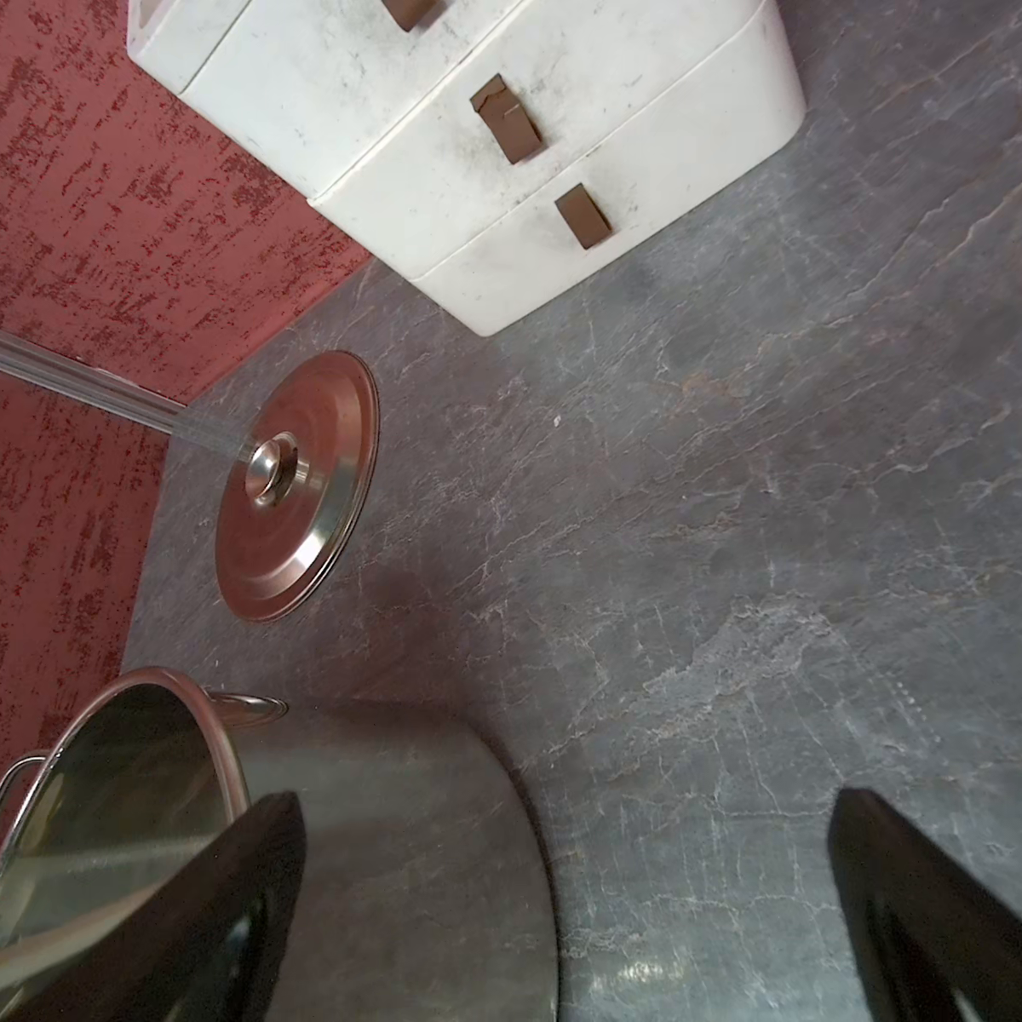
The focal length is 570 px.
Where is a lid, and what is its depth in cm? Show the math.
Position in the image: (292, 498)
Edge pixels: (235, 612), (361, 360)
Apparent span = √((361 − 235)² + (612 − 360)²) = 282 px
Real span ≈ 26.0 cm
Depth = focal length × real span ÷ apparent span = 570 × 26.0 ÷ 282 = 52.6 cm
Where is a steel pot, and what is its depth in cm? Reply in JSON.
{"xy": [423, 931], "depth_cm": 22.3}
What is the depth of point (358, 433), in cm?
52.4
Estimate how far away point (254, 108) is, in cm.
29.9
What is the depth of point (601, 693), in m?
0.32
